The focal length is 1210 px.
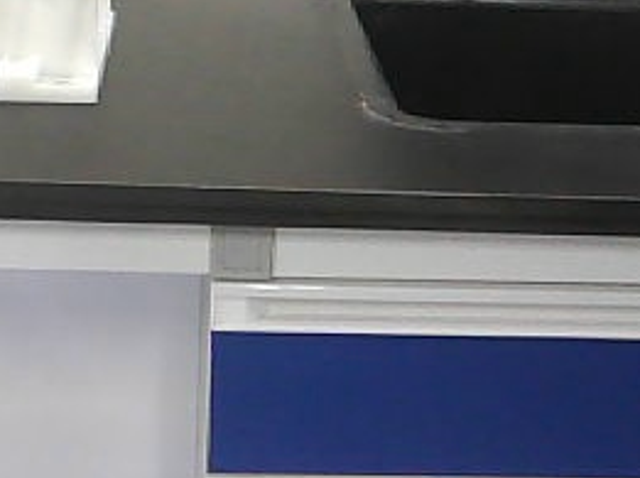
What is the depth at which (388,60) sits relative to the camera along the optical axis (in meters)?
1.23

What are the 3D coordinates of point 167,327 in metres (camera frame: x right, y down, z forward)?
(-0.138, 0.080, 1.093)

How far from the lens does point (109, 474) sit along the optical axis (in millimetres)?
1148

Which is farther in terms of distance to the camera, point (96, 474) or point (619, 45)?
point (619, 45)

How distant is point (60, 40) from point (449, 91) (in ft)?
1.70

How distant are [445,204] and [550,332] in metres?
0.12

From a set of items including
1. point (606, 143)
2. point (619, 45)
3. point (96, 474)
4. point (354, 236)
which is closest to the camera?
point (354, 236)

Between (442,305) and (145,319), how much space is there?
0.41m

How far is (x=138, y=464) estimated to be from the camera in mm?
1146

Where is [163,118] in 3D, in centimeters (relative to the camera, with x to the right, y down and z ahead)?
(-10.4, -8.0, 80.8)

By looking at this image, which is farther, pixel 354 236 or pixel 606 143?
pixel 606 143

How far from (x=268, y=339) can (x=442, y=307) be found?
0.362ft

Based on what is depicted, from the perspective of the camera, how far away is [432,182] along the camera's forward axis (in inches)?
28.66

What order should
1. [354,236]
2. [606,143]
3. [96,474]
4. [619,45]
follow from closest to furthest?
[354,236]
[606,143]
[96,474]
[619,45]

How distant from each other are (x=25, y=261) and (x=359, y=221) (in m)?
0.20

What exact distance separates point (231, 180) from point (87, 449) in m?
0.51

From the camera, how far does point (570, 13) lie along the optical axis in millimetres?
1230

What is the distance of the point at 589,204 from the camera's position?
28.43 inches

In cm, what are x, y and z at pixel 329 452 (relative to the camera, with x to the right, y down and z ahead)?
(0.7, 14.0, 79.2)

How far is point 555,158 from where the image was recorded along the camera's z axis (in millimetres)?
782

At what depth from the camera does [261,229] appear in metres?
0.71

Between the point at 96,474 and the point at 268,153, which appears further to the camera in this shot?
the point at 96,474

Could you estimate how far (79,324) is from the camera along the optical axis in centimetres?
108.5
